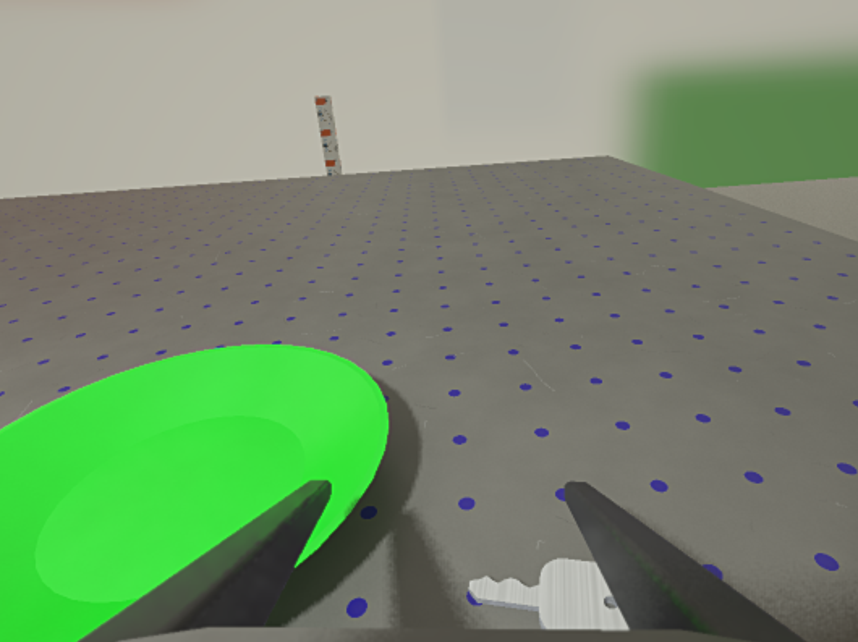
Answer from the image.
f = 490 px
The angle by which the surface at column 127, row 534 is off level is 0 deg.
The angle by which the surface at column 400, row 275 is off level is 0 deg.
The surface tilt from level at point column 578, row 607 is 0 deg.
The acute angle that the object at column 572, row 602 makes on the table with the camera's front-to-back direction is 74 deg.
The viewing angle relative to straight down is 65 deg.
